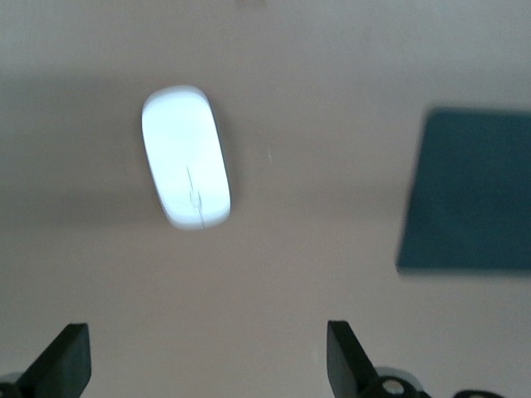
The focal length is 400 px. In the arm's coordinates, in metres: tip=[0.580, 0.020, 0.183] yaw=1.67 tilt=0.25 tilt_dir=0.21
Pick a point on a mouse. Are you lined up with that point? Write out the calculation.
Mouse: pixel (186, 170)
Where the gripper would land: (216, 178)
Offset right in the picture: about -0.024 m
Offset up in the picture: about 0.008 m
Picture right, in the arm's axes = (cos(yaw), sin(yaw)) = (cos(1.67), sin(1.67)) = (-0.099, 0.995)
Picture up, in the arm's axes = (-sin(yaw), cos(yaw)) = (-0.995, -0.099)
Move = offset right * picture right + offset up * picture up = -0.024 * (-0.099, 0.995) + 0.008 * (-0.995, -0.099) = (-0.006, -0.025) m
New position = tip + move = (0.580, 0.020) + (-0.006, -0.025) = (0.574, -0.005) m
Distance to move = sqrt((-0.006)^2 + (-0.025)^2) = 0.026 m
Lined up (within 0.02 m)? 0.026 >= 0.02, so no
